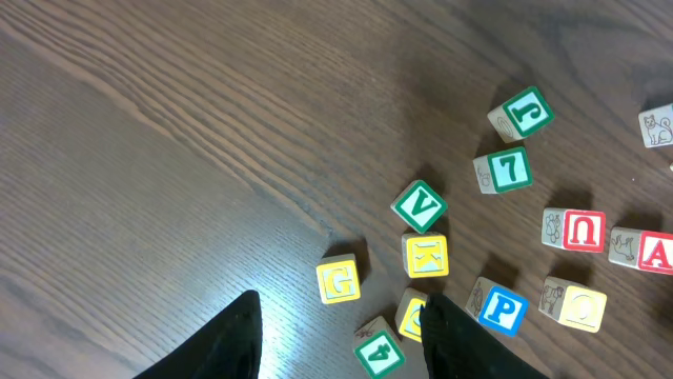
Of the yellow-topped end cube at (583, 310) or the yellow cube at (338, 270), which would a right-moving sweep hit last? the yellow-topped end cube
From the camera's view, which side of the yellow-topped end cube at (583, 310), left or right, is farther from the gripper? right
